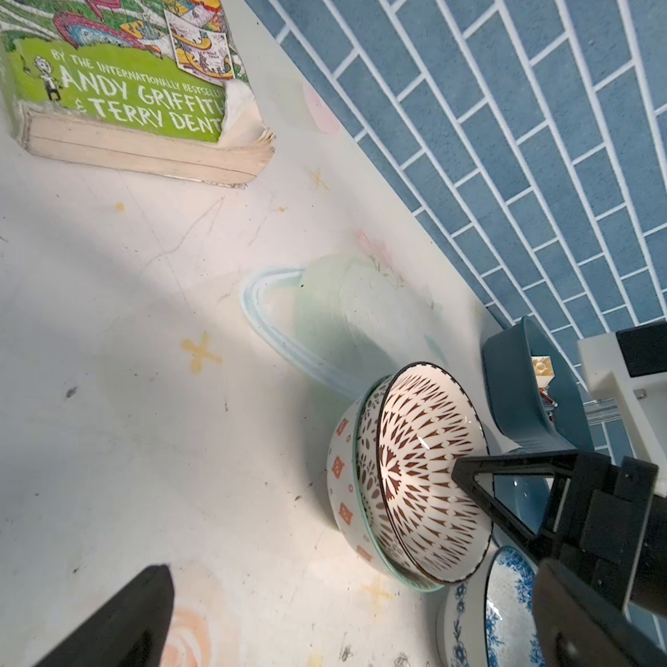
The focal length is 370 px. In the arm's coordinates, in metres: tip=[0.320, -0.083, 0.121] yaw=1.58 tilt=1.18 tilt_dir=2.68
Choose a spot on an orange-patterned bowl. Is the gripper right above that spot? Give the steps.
Orange-patterned bowl: pixel (341, 490)
Spot straight below the gripper: (156, 572)
Gap right in the picture ≈ 0.068 m
Gap up in the picture ≈ 0.035 m
Picture right, in the arm's axes = (cos(yaw), sin(yaw)) = (cos(1.58), sin(1.58)) = (-0.009, 1.000)
Picture up, in the arm's axes = (-sin(yaw), cos(yaw)) = (-1.000, -0.009)
Move = gap right × picture right + gap up × picture up = 0.068 × (-0.009, 1.000) + 0.035 × (-1.000, -0.009) = (-0.036, 0.068) m
Goal = tip + move = (0.320, -0.083) + (-0.036, 0.068) = (0.284, -0.015) m
Length of the move = √((-0.036)² + 0.068²) = 0.077 m
Lined up (within 0.02 m)? 0.077 ≥ 0.02, so no
